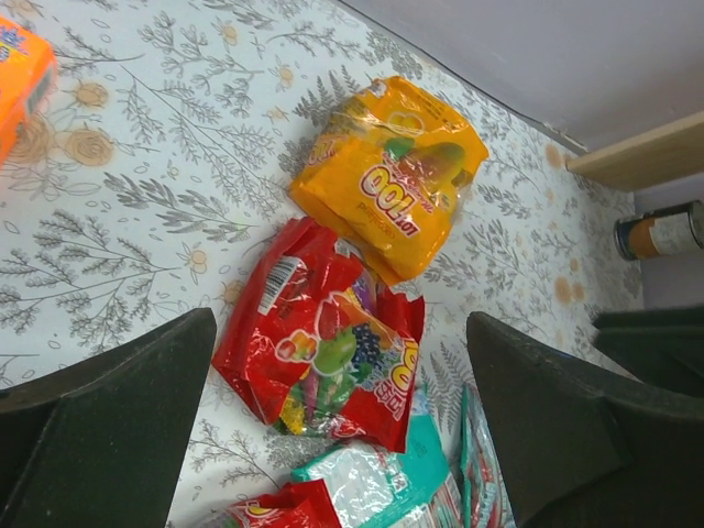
(1) The orange bag located at (391,187) and the spot at (584,463): distance?
A) 295 mm
B) 190 mm
C) 458 mm
Solution: A)
(2) Please verify whether the lens is less than 200 mm from the orange bag located at (391,187).
A) No
B) Yes
Solution: A)
(3) Along the viewing direction, how far away is the spot at (162,389)?
A) 52 mm
B) 109 mm
Solution: B)
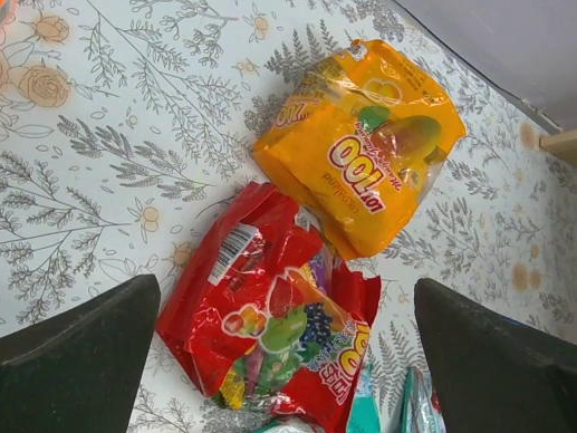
(4) The spot at (215,301) and the orange-yellow bag located at (369,153): distance?
A) 381 mm
B) 108 mm
C) 164 mm
D) 250 mm
Solution: C)
(5) Please verify whether the lens is less than 500 mm from the spot at (347,291).
A) Yes
B) No
Solution: A)
(6) Along the viewing direction, how far away is the orange-yellow bag located at (369,153)?
A) 344 mm
B) 162 mm
Solution: A)
